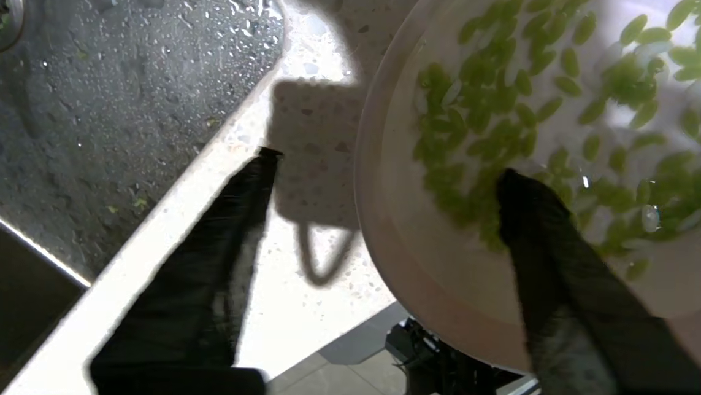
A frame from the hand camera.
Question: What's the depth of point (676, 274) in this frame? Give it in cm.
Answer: 12.3cm

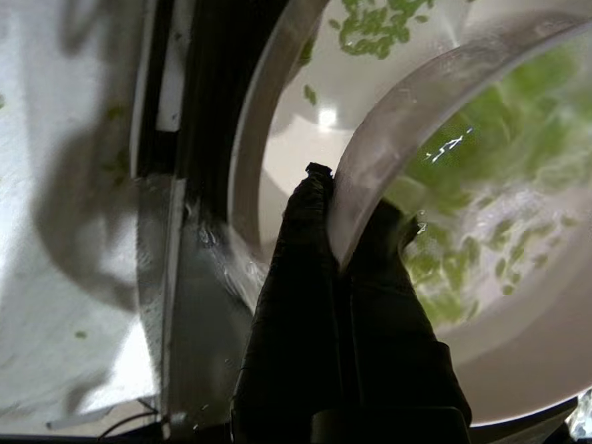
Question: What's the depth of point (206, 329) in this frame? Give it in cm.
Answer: 17.8cm

